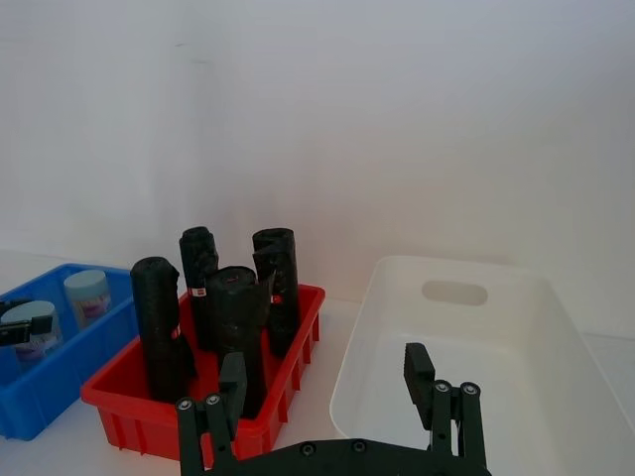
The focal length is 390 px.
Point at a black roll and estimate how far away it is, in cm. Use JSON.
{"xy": [169, 357], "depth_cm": 39.0}
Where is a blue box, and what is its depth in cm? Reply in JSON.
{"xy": [34, 396], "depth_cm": 36.9}
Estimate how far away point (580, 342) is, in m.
0.33
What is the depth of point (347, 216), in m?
0.57
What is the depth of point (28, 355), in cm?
44.0
